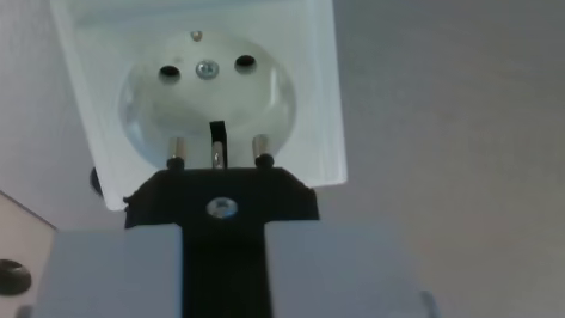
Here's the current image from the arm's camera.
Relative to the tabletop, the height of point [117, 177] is 4.7cm.
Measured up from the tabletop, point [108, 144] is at 4.8cm.
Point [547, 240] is 0.0cm above the tabletop.
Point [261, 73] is 3.3cm above the tabletop.
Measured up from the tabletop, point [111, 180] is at 4.6cm.
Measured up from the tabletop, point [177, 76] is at 3.0cm.
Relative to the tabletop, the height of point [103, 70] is 4.8cm.
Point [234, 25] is 4.7cm above the tabletop.
